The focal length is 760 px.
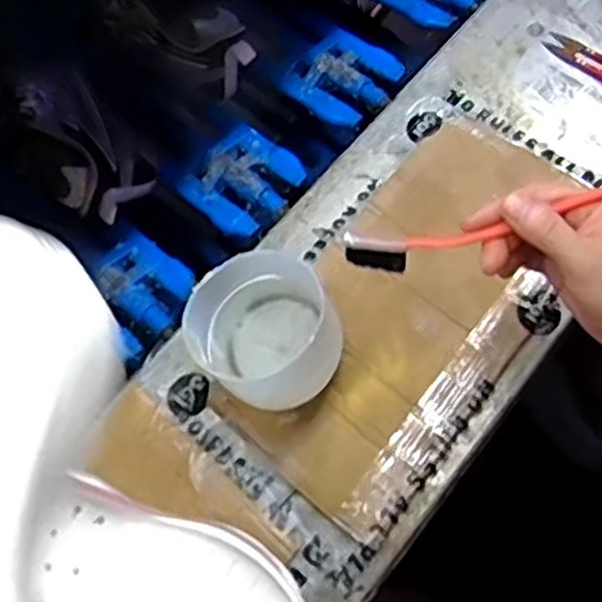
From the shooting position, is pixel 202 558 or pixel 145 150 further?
pixel 145 150

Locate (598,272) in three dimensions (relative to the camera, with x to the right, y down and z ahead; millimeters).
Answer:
(172, -16, 424)

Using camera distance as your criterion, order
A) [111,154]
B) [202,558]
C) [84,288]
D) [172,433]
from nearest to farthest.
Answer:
[84,288] → [202,558] → [172,433] → [111,154]

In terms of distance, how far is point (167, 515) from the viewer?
0.548 m

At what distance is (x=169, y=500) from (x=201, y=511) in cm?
2.4

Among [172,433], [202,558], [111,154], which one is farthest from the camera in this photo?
[111,154]

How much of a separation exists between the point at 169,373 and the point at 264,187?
185 mm

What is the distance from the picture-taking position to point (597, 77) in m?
0.618

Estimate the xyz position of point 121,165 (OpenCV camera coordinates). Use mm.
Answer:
(-154, -119, 679)

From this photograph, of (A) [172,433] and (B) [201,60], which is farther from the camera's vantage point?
(B) [201,60]

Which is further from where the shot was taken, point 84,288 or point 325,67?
point 325,67

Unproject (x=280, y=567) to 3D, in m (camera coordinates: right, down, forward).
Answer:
(-0.011, 0.170, 0.521)

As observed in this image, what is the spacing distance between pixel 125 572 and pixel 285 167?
345 millimetres

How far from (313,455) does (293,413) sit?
1.34 inches

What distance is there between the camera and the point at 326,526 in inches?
21.53

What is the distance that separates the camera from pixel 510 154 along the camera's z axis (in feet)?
1.991

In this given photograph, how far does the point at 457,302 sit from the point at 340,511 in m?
0.169

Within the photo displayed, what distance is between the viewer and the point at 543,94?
0.625 m

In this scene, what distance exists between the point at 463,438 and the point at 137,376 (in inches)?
9.74

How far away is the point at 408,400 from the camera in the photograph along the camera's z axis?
0.558 m

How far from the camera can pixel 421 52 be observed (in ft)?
2.992

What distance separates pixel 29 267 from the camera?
27.3cm

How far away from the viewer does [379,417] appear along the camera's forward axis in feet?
1.829
